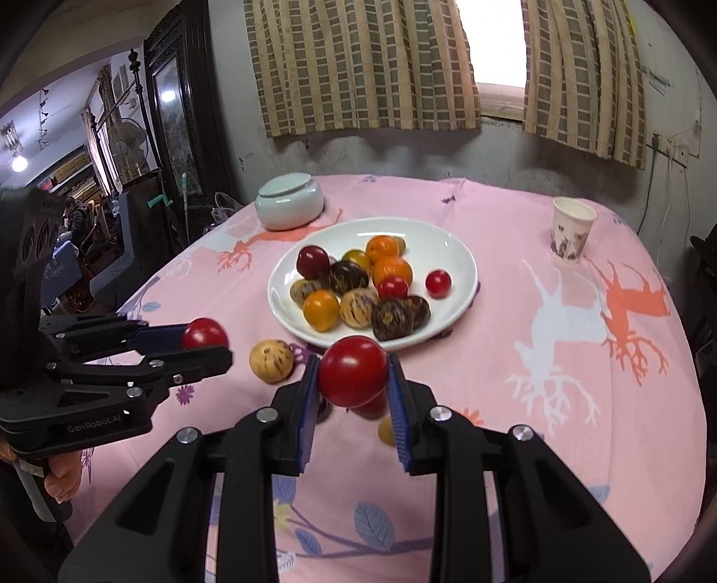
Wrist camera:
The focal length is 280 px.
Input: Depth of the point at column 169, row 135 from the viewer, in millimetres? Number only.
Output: 1179
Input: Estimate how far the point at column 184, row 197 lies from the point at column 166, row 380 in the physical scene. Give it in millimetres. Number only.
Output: 1671
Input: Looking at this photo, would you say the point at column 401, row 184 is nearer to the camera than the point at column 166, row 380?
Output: nope
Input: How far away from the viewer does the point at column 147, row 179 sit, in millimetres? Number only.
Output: 1371
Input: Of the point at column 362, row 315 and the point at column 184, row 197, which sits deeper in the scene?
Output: point at column 184, row 197
